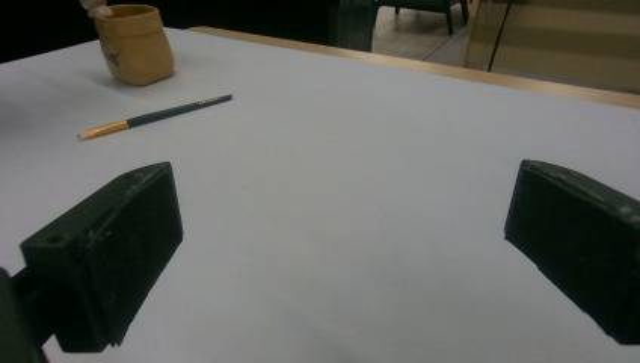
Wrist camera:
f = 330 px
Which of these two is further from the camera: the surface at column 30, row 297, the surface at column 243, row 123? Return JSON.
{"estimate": "surface at column 243, row 123"}
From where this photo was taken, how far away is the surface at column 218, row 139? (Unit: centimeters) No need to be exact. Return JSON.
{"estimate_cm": 30}
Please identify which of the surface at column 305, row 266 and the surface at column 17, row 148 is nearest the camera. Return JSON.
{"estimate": "surface at column 305, row 266"}
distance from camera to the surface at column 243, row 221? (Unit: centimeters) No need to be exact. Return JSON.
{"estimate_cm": 22}
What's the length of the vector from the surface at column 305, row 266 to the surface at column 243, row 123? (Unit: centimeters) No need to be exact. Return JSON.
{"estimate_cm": 18}
